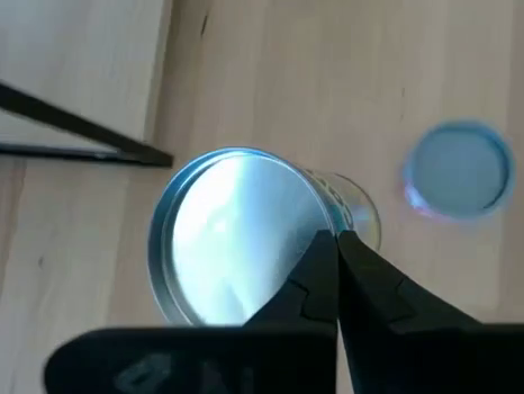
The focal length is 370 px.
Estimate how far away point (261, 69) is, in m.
0.29
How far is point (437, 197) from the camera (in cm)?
23.7
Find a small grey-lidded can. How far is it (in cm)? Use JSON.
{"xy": [458, 175], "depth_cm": 23.8}
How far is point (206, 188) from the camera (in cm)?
12.3
